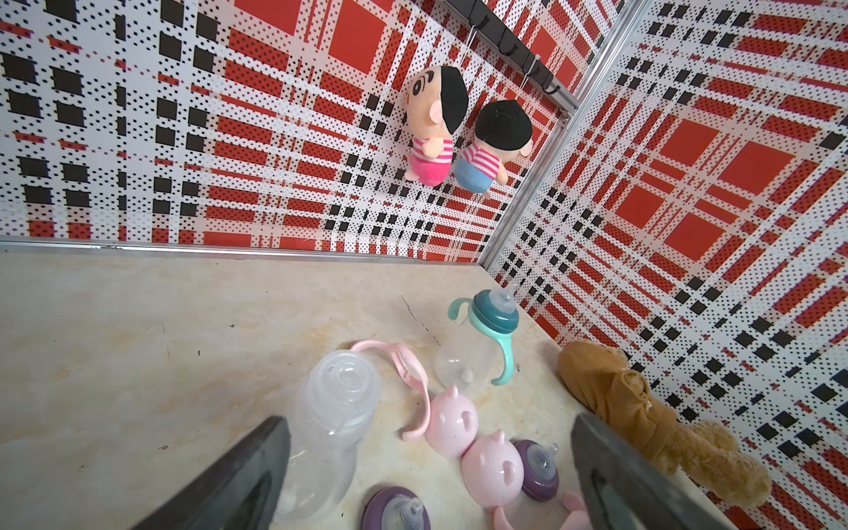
Depth-wise, along the approach, the teal-collared bottle lies in front of the fingers by 10 inches.
The lateral correction needed for the teal-collared bottle is to the right.
